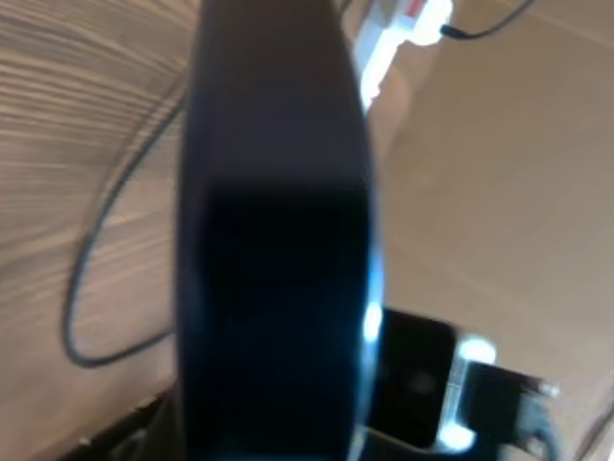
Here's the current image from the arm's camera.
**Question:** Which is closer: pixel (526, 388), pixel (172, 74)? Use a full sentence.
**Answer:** In the depth comparison of pixel (526, 388) and pixel (172, 74), the closer one is pixel (526, 388).

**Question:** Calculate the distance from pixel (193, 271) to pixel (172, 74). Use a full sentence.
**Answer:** Measured in 3D, the distance from pixel (193, 271) to pixel (172, 74) is 0.290 m.

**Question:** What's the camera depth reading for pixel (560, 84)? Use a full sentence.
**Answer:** Relative to the camera, pixel (560, 84) sits at a depth of 0.875 m.

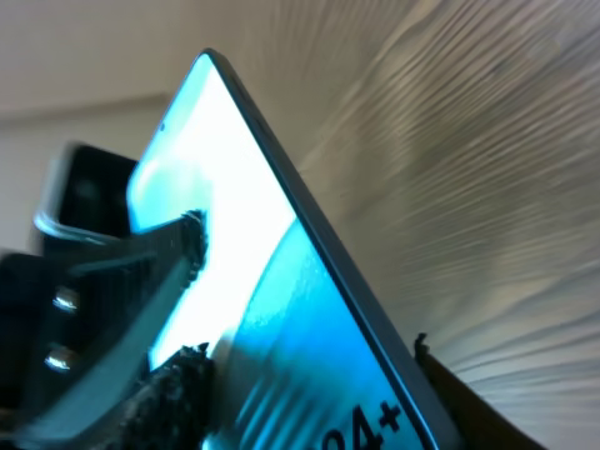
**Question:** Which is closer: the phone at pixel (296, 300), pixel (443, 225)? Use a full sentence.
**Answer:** In the depth comparison of the phone at pixel (296, 300) and pixel (443, 225), the closer one is the phone at pixel (296, 300).

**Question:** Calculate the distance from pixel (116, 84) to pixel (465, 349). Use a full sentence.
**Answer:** Measured in 3D, the distance from pixel (116, 84) to pixel (465, 349) is 0.775 m.

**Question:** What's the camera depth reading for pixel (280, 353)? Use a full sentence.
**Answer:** Relative to the camera, pixel (280, 353) sits at a depth of 0.083 m.

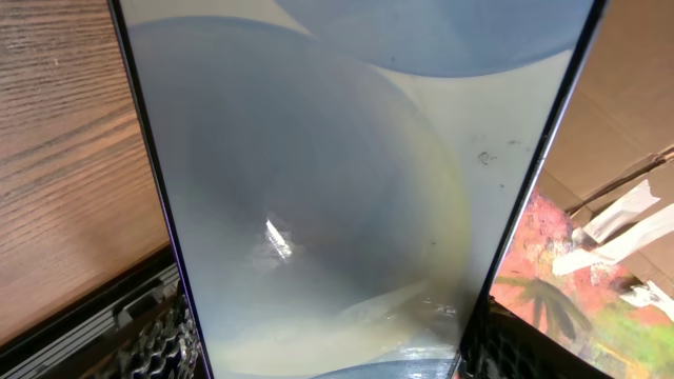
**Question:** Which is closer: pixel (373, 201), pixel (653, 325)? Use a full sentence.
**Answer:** In the depth comparison of pixel (373, 201) and pixel (653, 325), the closer one is pixel (373, 201).

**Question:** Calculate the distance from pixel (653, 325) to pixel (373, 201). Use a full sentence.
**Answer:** Measured in 3D, the distance from pixel (653, 325) to pixel (373, 201) is 1.131 m.

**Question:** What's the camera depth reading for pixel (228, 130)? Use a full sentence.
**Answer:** Relative to the camera, pixel (228, 130) sits at a depth of 0.065 m.

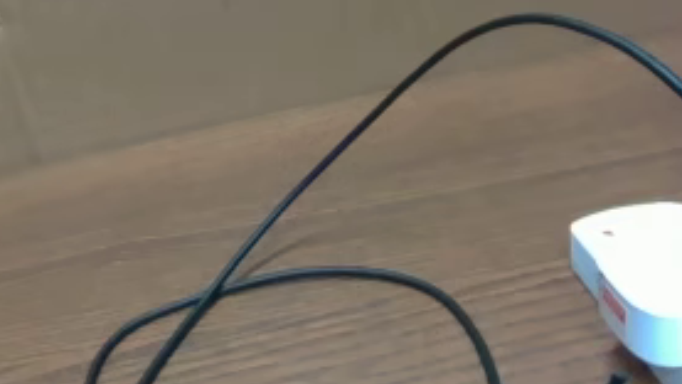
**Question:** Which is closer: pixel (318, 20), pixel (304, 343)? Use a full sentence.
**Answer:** In the depth comparison of pixel (318, 20) and pixel (304, 343), the closer one is pixel (304, 343).

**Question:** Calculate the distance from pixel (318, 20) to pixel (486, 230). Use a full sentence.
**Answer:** Measured in 3D, the distance from pixel (318, 20) to pixel (486, 230) is 0.232 m.

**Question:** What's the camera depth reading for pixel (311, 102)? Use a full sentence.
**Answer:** Relative to the camera, pixel (311, 102) sits at a depth of 0.636 m.

